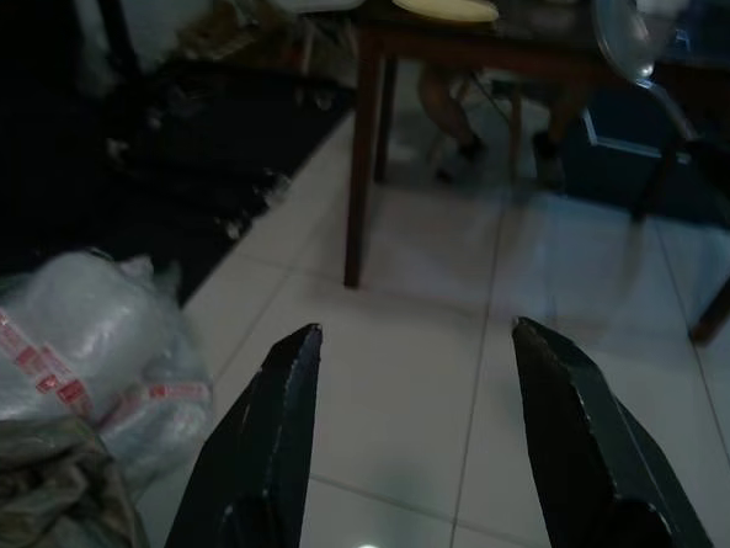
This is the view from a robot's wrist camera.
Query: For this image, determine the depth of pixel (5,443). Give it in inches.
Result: Roughly 23.3in
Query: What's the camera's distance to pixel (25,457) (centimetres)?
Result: Roughly 59.0cm
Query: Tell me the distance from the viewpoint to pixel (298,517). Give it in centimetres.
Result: Roughly 8.0cm
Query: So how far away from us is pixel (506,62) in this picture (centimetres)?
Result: Roughly 89.5cm
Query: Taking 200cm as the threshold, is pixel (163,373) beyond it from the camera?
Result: No
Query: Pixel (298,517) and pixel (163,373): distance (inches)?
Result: Roughly 40.6in
